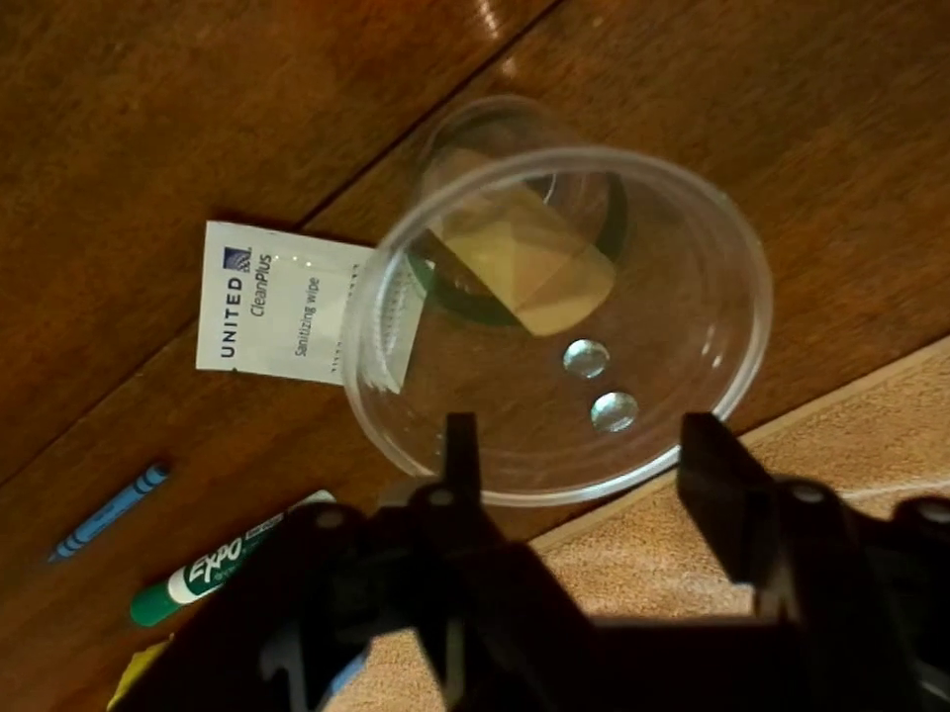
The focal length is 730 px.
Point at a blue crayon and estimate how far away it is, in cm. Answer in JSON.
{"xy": [145, 483], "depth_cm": 31.2}
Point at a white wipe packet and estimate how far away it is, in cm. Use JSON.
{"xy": [277, 275], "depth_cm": 26.2}
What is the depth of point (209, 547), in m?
0.349
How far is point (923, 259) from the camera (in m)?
0.287
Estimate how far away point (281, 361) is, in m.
0.286
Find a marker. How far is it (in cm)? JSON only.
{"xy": [194, 581], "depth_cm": 34.1}
